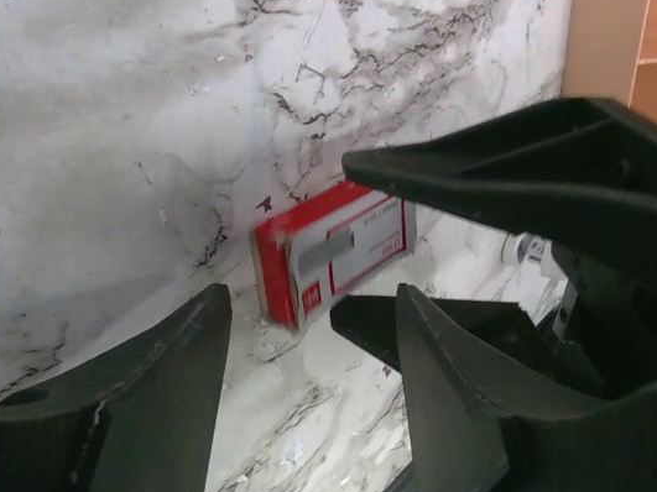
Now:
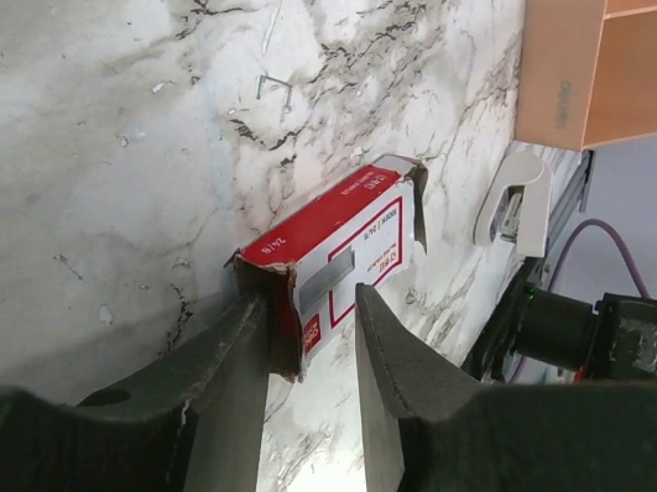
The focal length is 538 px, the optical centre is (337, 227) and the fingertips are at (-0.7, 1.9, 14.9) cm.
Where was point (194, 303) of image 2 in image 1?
[229, 229]
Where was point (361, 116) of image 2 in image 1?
[387, 114]
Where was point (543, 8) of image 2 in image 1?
[582, 51]
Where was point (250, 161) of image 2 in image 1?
[286, 128]
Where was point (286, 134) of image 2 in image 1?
[318, 114]
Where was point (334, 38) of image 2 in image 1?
[366, 46]
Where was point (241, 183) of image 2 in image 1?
[277, 144]
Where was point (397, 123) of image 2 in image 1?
[422, 127]
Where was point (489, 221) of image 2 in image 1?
[517, 242]
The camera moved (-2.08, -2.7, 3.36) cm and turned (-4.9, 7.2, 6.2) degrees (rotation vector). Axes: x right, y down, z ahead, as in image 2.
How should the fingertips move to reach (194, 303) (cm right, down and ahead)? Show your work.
In image 1: (229, 229)
Lens distortion: small
Without the rotation = (229, 229) rotated by (4.9, -7.2, -6.2) degrees = (155, 198)
Parallax in y = 198 - 303 = -105 px
Pixels from centre = 198 - 227 = -29 px
Depth = (focal length * move down - pixels from centre * move ahead) / parallax = (538 * (-2.7) - (-29) * 3.36) / (-105) = (-1452.6 - (-97.44)) / (-105) = -1355.16 / (-105) = 12.9 cm
Right of the camera = (x - centre x) * depth / focal length = (194 - 337) * 12.9 / 538 = -3.4 cm
Down from the camera = (y - centre y) * depth / focal length = (303 - 227) * 12.9 / 538 = 1.8 cm
From the fingertips = (right, down, depth) - fingertips = (-3.4, 1.8, 12.9) - (-0.7, 1.9, 14.9) = (-2.7, -0.1, -2.0) cm
Between the fingers? maybe
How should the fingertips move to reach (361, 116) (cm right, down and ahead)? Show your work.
In image 1: (387, 114)
Lens distortion: small
Without the rotation = (387, 114) rotated by (4.9, -7.2, -6.2) degrees = (304, 64)
Parallax in x = 304 - 361 = -57 px
Pixels from centre = 304 - 337 = -33 px
Depth = (focal length * move right - pixels from centre * move ahead) / parallax = (538 * (-2.08) - (-33) * 3.36) / (-57) = (-1119.04 - (-110.88)) / (-57) = -1008.16 / (-57) = 17.7 cm
Right of the camera = (x - centre x) * depth / focal length = (361 - 337) * 17.7 / 538 = 0.8 cm
Down from the camera = (y - centre y) * depth / focal length = (116 - 227) * 17.7 / 538 = -3.7 cm
From the fingertips = (right, down, depth) - fingertips = (0.8, -3.7, 17.7) - (-0.7, 1.9, 14.9) = (1.5, -5.6, 2.8) cm
Between the fingers? no
